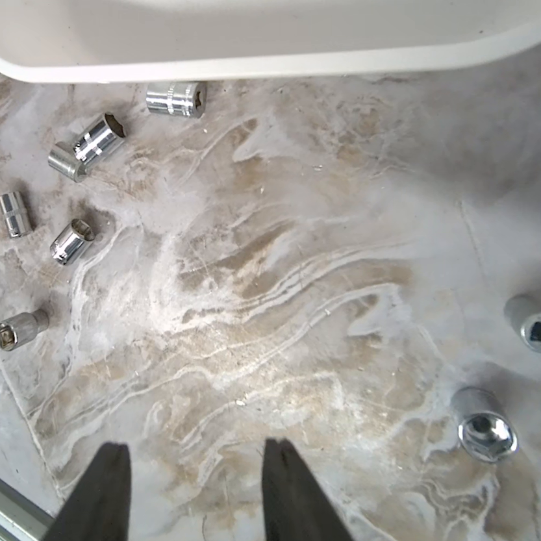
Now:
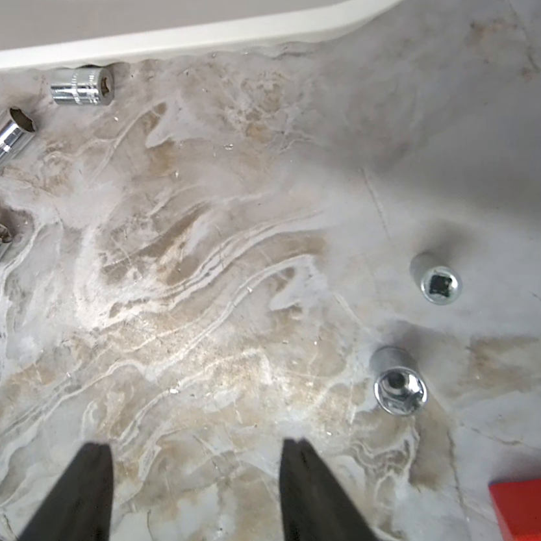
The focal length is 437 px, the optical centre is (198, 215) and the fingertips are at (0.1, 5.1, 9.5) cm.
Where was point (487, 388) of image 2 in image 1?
out of view
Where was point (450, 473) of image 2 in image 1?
[531, 527]
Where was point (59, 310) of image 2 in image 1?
[133, 310]
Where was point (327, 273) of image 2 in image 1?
[411, 305]
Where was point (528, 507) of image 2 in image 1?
out of view
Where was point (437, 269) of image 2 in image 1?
[540, 315]
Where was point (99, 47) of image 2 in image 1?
[193, 68]
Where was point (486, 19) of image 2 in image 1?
out of view
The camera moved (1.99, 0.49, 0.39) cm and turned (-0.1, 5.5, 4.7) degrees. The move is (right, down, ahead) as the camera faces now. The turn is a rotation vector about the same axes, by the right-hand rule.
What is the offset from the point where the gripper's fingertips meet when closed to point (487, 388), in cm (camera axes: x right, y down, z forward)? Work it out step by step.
Match in image 1: out of view, so can't triangulate
Estimated depth ≈ 18.3 cm
Right of the camera ≈ 12.1 cm
Down from the camera ≈ 6.8 cm
From the fingertips = (right, down, depth) - fingertips = (12.1, 6.8, 18.3) - (0.1, 5.1, 9.5) = (12.0, 1.7, 8.8) cm
Between the fingers? no
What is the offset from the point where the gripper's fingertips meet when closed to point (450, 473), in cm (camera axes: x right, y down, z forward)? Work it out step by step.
Match in image 1: (531, 527)
Lens distortion: small
With the camera's turn undone = (531, 527) rotated by (0.1, -5.5, -4.7) degrees = (491, 480)
Disparity in x = 491 - 450 = 41 px
Pixels from centre = 491 - 198 = 293 px
Depth = (focal length · move right - pixels from centre · move ahead) / disparity = (437 · 1.99 - 293 · 0.39) / 41 = (869.63 - 114.27) / 41 = 755.36 / 41 = 18.4 cm
Right of the camera ≈ 10.6 cm
Down from the camera ≈ 10.1 cm
From the fingertips = (right, down, depth) - fingertips = (10.6, 10.1, 18.4) - (0.1, 5.1, 9.5) = (10.5, 5.0, 8.9) cm
Between the fingers? no
